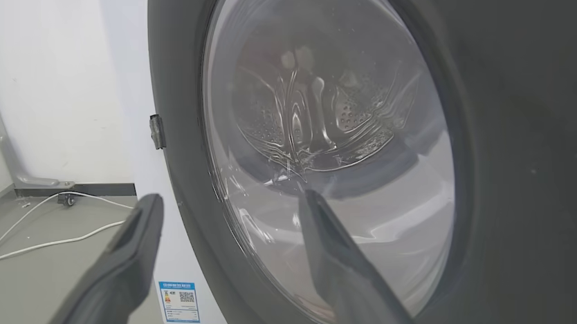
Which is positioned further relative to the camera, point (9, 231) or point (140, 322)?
point (9, 231)

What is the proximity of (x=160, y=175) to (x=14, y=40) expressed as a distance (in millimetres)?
877

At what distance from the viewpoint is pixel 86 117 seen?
3.475 ft

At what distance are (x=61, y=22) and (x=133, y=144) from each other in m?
0.74

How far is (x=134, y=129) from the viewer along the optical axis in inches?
18.54

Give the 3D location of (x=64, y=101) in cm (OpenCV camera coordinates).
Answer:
(-73.1, -20.2, 103.3)

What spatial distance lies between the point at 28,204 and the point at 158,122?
1.05 m

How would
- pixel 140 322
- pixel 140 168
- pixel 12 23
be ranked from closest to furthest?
pixel 140 168 → pixel 140 322 → pixel 12 23

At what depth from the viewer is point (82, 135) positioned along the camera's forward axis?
1.08 metres

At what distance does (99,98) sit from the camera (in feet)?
3.40

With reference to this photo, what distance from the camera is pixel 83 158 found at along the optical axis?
111.9 cm

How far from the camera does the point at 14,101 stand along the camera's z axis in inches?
40.25

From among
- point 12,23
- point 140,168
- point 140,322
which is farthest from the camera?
point 12,23

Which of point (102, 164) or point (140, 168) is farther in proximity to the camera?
point (102, 164)

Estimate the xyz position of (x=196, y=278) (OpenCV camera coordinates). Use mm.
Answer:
(-168, 213, 592)

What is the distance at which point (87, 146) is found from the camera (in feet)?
3.61

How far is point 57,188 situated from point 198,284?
848 mm

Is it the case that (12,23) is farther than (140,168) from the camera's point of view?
Yes

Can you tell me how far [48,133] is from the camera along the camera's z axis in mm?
1075

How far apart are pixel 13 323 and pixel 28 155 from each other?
2.189ft

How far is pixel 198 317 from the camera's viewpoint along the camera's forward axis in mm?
635

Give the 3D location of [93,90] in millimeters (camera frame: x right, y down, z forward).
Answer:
(-623, -230, 1026)

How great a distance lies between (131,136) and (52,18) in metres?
0.76
